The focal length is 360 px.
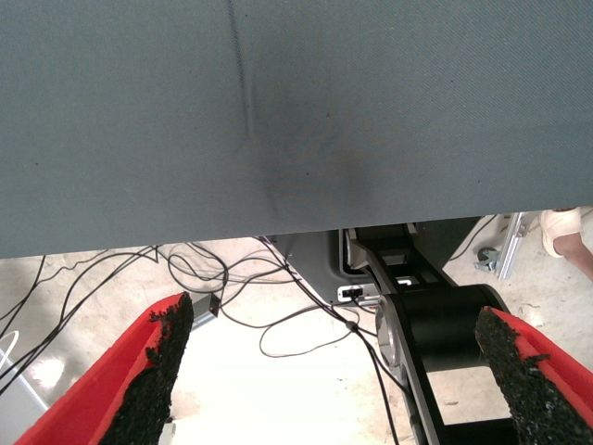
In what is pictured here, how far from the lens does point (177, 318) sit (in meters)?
0.086

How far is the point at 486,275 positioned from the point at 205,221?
1418 millimetres

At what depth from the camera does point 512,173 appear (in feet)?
0.770

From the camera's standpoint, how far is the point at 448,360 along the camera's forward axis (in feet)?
1.681

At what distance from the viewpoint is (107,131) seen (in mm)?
203

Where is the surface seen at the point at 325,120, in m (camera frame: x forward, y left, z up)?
(0.208, -0.013, 0.061)

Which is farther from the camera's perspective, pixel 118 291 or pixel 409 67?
pixel 118 291

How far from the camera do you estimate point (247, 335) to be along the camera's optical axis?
1.538 meters

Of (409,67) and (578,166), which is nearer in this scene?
(409,67)

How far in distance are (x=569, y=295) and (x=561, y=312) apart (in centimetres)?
10.5

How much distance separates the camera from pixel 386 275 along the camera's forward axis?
26.83 inches

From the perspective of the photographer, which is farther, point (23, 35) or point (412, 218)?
point (412, 218)

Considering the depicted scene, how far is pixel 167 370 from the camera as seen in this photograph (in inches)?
3.18

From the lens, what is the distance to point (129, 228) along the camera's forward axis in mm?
237

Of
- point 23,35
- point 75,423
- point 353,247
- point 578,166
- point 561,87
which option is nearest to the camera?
point 75,423

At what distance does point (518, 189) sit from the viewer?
0.792ft

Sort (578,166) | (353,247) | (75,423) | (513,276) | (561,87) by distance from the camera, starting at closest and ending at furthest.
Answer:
(75,423), (561,87), (578,166), (353,247), (513,276)

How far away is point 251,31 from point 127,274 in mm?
1317

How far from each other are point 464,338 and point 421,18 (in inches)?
17.81

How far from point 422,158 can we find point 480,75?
0.180 feet

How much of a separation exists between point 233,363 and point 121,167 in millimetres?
1579

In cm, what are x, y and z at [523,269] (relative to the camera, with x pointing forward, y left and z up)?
(142.2, -87.7, -17.1)

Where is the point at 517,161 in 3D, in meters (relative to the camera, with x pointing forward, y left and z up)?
(0.230, -0.139, 0.042)
